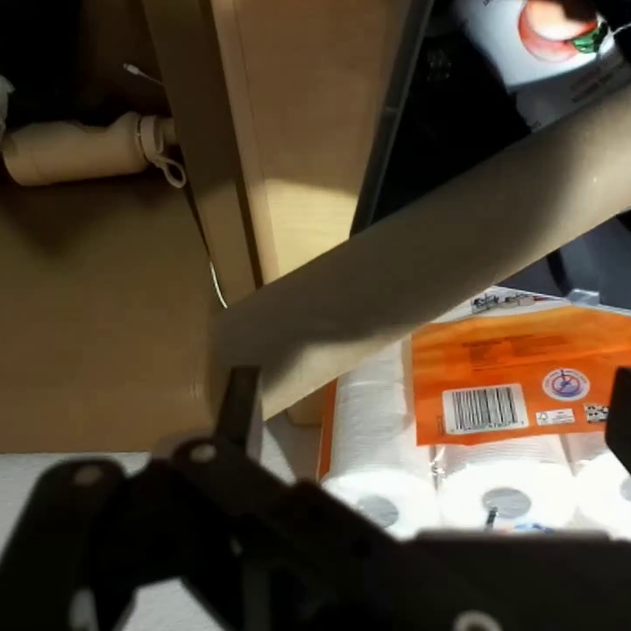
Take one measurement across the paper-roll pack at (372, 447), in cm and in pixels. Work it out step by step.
Actual size ~ 8.4 cm
Edges: (321, 461), (414, 437)
Size in pixels = sqrt((414 - 321)**2 + (461 - 437)**2) = 96 px
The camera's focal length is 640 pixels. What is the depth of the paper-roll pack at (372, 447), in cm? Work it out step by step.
Distance from the camera = focal length * actual size / size in pixels = 640 * 8.4 / 96 = 56.0 cm
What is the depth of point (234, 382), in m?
0.144
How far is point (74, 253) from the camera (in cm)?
93.2
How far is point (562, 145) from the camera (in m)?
0.250
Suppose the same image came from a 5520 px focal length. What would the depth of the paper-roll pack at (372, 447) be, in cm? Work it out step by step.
Distance from the camera = focal length * actual size / size in pixels = 5520 * 8.4 / 96 = 483.0 cm
